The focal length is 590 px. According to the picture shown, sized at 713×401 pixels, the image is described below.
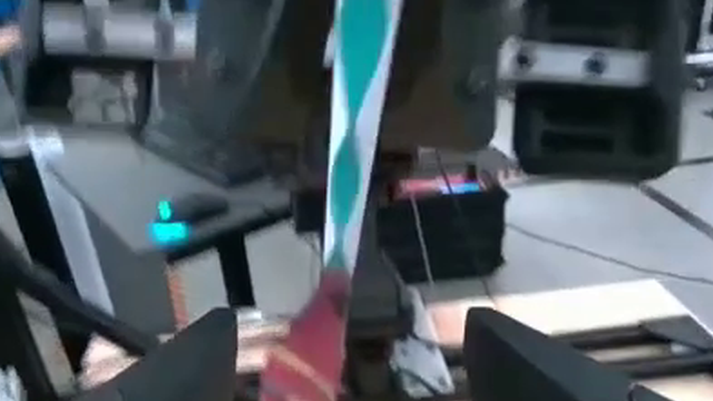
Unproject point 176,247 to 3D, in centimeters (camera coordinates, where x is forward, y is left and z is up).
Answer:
(90.8, 28.5, -7.5)

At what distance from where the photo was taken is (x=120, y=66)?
172 mm

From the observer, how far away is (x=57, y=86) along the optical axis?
166 mm

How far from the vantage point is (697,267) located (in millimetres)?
2413

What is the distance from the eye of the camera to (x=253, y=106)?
16.5cm

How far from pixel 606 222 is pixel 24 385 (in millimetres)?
2688

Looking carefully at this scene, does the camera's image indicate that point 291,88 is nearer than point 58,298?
Yes

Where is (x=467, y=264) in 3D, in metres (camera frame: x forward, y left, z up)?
(2.313, -0.420, -0.248)

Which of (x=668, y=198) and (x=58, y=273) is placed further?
(x=668, y=198)

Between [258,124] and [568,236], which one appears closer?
[258,124]

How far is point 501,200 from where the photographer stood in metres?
2.319

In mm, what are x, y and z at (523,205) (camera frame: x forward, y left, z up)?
(3000, -813, -32)

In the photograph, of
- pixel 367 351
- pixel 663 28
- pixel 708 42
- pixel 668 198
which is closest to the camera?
pixel 663 28

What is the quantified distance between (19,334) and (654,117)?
22.65 inches

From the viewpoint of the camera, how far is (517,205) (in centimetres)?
300.2

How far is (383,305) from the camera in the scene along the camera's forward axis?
1.884 feet

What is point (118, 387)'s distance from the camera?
70mm

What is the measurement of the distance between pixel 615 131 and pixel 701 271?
2536 mm

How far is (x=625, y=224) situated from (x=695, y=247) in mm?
309

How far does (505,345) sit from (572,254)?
8.570 feet

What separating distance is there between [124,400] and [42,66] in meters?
0.132

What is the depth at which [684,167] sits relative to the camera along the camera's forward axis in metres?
3.327

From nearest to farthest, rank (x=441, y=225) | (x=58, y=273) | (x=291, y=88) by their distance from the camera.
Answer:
(x=291, y=88) < (x=58, y=273) < (x=441, y=225)
